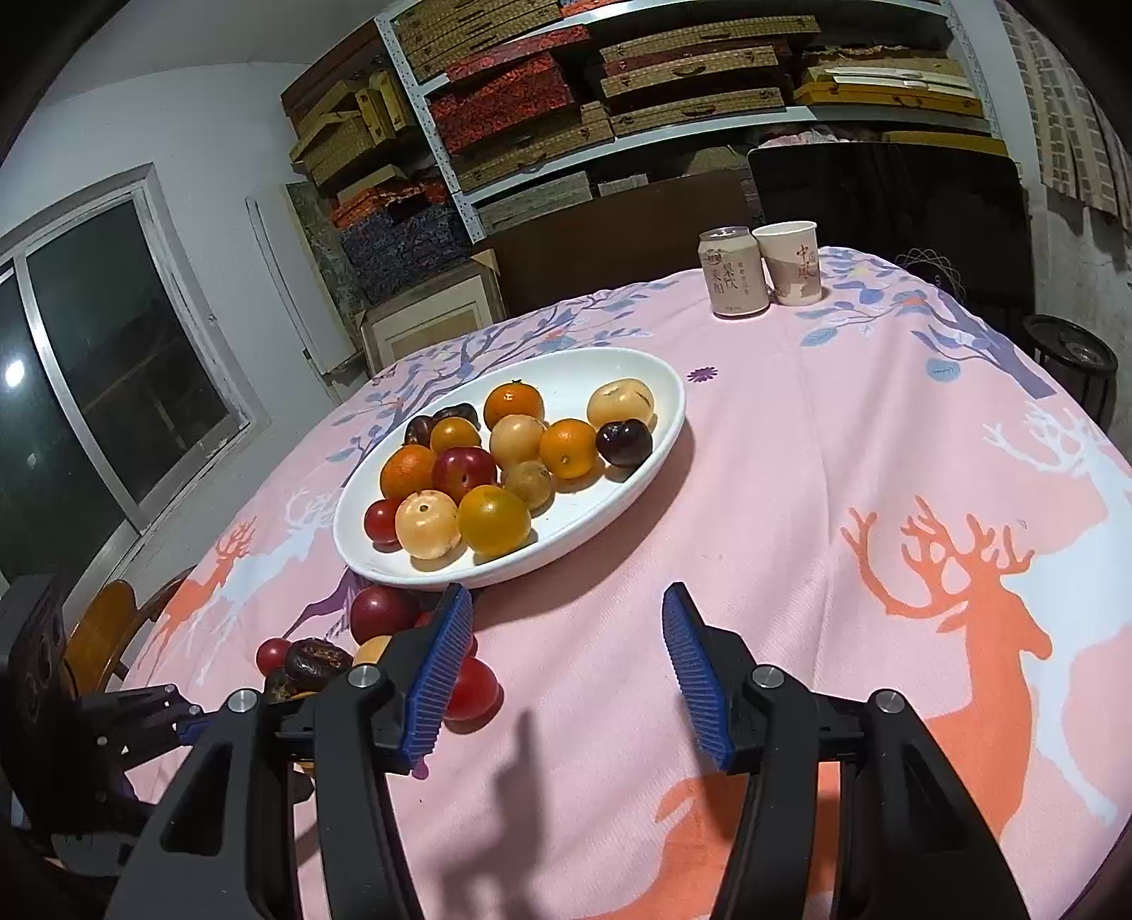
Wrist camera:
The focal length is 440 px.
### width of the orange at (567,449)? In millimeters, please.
32

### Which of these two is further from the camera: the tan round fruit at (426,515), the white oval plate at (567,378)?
white oval plate

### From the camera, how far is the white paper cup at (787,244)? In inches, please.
13.6

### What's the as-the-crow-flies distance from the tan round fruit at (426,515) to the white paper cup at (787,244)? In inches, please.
16.0

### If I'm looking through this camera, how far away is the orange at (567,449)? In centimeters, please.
24.5

